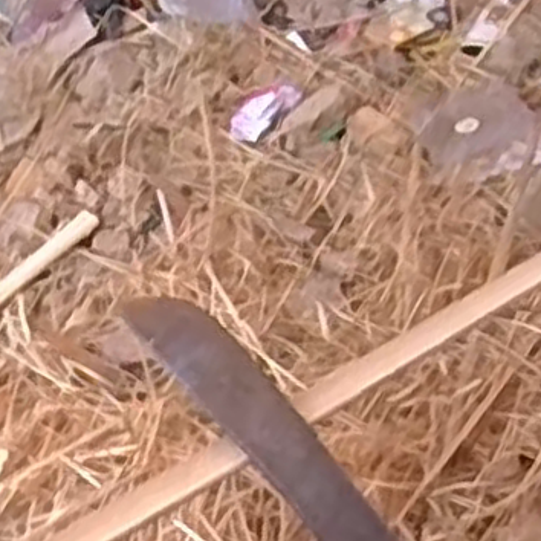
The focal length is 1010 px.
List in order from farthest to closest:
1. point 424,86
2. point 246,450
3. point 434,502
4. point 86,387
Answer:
point 424,86 > point 86,387 > point 434,502 > point 246,450

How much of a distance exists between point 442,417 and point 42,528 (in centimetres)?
35.9

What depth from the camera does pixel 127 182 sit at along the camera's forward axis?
44.47 inches

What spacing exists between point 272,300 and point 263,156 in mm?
220

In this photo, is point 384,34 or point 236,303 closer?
point 236,303

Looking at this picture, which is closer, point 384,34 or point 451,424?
point 451,424

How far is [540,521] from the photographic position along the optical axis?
82.3 cm

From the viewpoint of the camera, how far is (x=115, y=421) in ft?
2.86

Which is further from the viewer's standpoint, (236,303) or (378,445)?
(236,303)

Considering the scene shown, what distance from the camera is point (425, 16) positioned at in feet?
4.23

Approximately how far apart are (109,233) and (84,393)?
0.715 ft

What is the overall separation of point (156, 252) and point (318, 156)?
0.22 m

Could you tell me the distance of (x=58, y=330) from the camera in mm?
991

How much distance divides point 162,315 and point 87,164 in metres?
0.70

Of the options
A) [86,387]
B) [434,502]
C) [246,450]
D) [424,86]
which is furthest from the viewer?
[424,86]

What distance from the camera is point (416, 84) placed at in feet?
4.03

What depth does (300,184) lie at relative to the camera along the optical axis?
1.11m

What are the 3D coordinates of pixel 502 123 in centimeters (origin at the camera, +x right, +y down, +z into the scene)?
(24.7, -15.5, 113.3)

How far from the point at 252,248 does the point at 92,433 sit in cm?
27.9

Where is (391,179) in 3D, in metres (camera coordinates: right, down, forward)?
(0.128, -0.094, 1.104)

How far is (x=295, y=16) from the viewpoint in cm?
131.6

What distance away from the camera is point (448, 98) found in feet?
3.85

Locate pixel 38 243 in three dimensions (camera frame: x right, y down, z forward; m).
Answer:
(-0.250, -0.029, 1.090)
